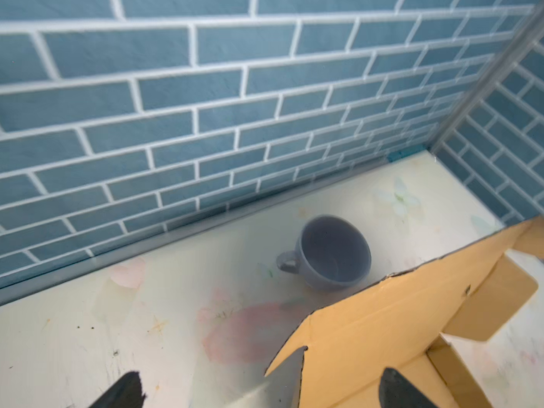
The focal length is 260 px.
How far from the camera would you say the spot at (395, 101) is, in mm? Somewhere near 547 mm.
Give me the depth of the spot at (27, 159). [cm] 25.5 cm or so.
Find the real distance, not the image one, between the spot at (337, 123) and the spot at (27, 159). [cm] They're about 45.1 cm apart.
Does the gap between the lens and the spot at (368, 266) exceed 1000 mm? No.
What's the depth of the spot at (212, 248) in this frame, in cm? I'd say 45.1 cm.
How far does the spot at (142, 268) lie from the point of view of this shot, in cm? 40.6 cm, roughly.
